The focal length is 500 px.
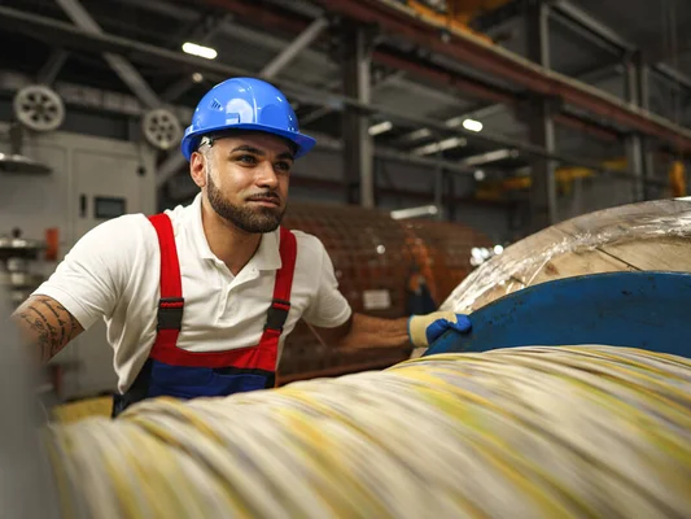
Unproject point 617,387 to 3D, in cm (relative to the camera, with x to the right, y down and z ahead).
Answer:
(32, 15, 59)

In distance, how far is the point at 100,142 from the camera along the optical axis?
153 inches

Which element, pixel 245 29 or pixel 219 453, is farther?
pixel 245 29

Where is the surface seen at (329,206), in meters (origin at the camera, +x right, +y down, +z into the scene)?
(-0.11, -0.37, 3.50)

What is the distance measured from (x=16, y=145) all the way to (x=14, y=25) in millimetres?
891

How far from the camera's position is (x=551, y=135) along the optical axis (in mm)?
6170

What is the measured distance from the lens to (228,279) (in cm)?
158

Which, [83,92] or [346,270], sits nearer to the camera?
[346,270]

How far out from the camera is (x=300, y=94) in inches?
145

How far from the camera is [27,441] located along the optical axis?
12.4 inches

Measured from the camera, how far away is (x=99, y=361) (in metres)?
3.65

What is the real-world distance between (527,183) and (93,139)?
9976 mm

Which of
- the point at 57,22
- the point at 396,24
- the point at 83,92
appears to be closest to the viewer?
the point at 57,22

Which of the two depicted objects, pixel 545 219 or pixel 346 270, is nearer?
pixel 346 270

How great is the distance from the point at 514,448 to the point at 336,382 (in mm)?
237

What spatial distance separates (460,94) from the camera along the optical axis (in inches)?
302

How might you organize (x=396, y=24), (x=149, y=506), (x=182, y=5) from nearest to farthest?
(x=149, y=506)
(x=396, y=24)
(x=182, y=5)

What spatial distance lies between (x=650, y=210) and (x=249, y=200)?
110 centimetres

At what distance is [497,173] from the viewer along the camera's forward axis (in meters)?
12.8

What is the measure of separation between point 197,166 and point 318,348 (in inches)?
65.3

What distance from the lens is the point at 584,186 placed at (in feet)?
34.6

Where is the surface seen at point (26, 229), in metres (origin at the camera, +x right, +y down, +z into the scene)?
(-2.31, -0.22, 3.56)

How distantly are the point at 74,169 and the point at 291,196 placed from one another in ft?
20.4
